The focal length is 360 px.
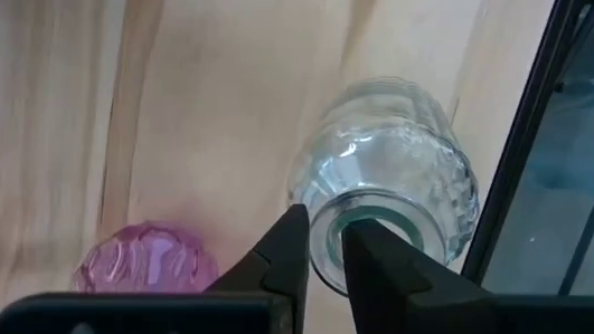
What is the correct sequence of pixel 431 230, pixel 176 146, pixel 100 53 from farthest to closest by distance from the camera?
pixel 176 146
pixel 100 53
pixel 431 230

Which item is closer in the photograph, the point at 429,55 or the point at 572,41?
the point at 429,55

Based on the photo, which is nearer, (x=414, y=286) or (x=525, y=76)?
(x=414, y=286)

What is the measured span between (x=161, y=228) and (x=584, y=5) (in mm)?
272

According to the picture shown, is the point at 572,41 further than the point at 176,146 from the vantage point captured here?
Yes

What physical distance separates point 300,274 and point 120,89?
13.4 centimetres

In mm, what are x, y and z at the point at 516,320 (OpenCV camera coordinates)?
(22, 15, 36)

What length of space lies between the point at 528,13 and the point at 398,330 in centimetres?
22.3

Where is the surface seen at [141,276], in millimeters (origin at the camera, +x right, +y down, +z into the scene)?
(-62, 44, 145)

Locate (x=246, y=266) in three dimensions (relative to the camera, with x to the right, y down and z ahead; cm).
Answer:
(-0.9, 1.8, 6.8)

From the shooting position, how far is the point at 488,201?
0.796ft

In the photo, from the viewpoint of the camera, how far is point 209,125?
0.579ft

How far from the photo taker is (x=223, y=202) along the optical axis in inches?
7.46

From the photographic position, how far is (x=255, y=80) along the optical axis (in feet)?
0.58

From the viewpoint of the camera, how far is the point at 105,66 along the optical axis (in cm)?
15.6

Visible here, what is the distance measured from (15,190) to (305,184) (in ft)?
0.45

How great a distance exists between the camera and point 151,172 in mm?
175

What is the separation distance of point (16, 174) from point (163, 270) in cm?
8.1

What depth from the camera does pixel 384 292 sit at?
0.07m

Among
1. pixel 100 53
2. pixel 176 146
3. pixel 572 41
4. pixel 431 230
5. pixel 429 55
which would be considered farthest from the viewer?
pixel 572 41

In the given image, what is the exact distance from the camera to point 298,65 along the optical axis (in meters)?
0.18

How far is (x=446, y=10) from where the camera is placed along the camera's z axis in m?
0.20
